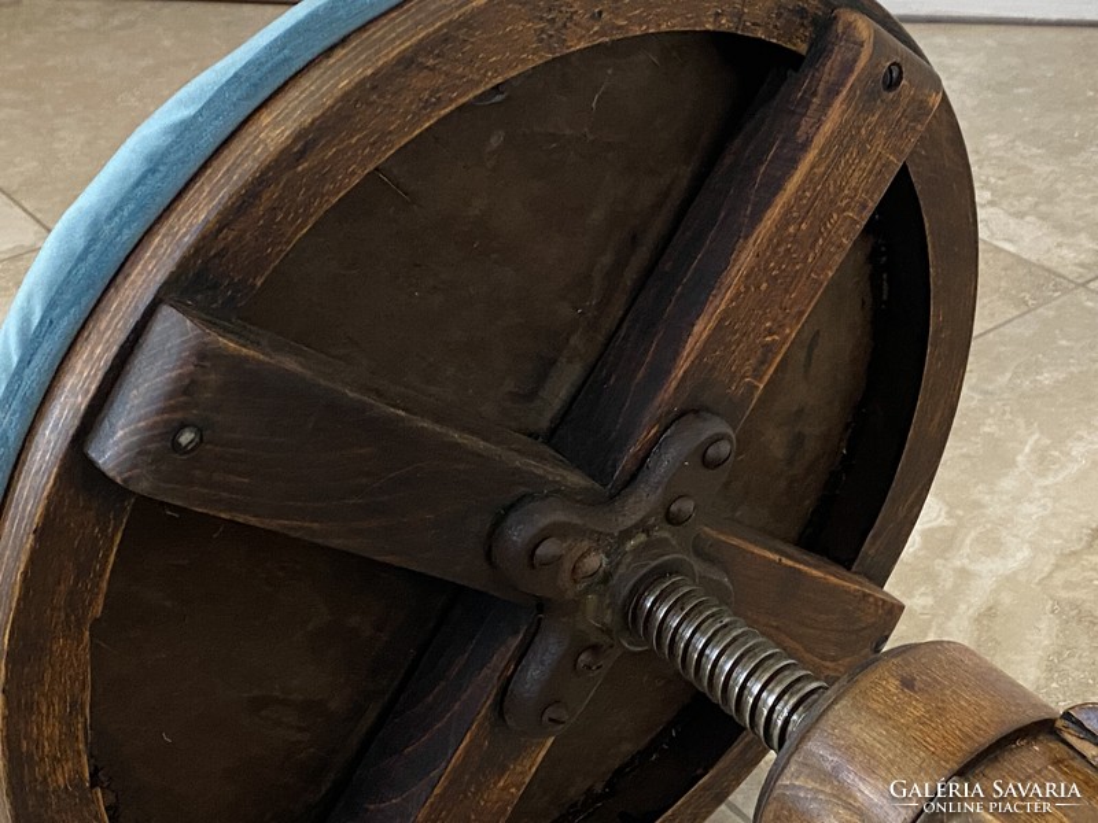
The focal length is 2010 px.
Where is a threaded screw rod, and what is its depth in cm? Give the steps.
Position in the image: (725, 657)
Edge pixels: (640, 590), (802, 718)
Span in pixels = √((802 - 640)² + (718 - 590)²) = 206 px
Real span ≈ 7.0 cm
Distance = focal length × real span / span in pixels = 2010 × 7.0 / 206 = 68.3 cm
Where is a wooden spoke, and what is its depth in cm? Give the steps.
Position in the image: (310, 450)
Edge pixels: (113, 392), (594, 495)
Span in pixels = √((594 - 113)² + (495 - 392)²) = 492 px
Real span ≈ 15.0 cm
Distance = focal length × real span / span in pixels = 2010 × 15.0 / 492 = 61.3 cm
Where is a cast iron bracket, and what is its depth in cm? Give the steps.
Position in the image: (607, 567)
Edge pixels: (505, 718), (714, 416)
Span in pixels = √((714 - 505)² + (718 - 416)²) = 367 px
Real span ≈ 12.7 cm
Distance = focal length × real span / span in pixels = 2010 × 12.7 / 367 = 69.6 cm
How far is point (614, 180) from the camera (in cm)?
68.6
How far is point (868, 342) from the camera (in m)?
0.799
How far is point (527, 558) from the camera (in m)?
0.669
